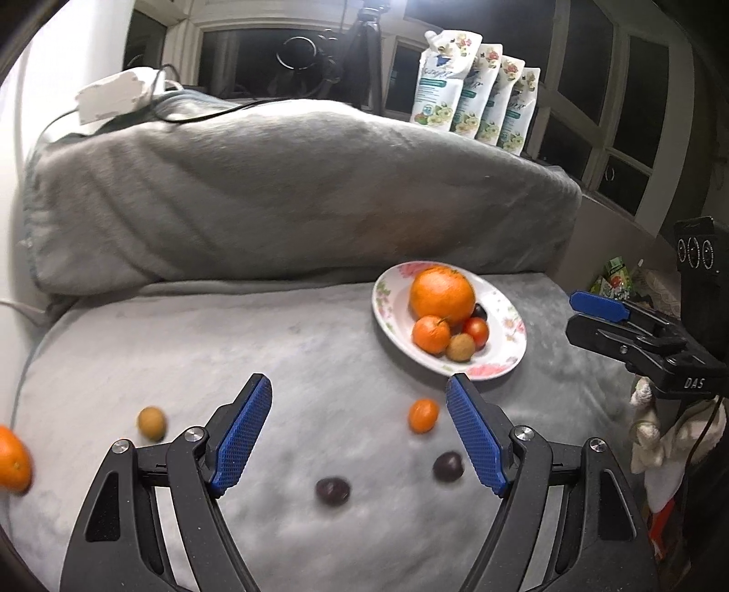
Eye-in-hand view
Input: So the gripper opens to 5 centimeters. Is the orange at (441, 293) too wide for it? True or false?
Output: True
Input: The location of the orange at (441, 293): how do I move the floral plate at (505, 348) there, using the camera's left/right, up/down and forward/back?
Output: Left by 7.5 centimeters, up by 5.9 centimeters, forward by 0.0 centimeters
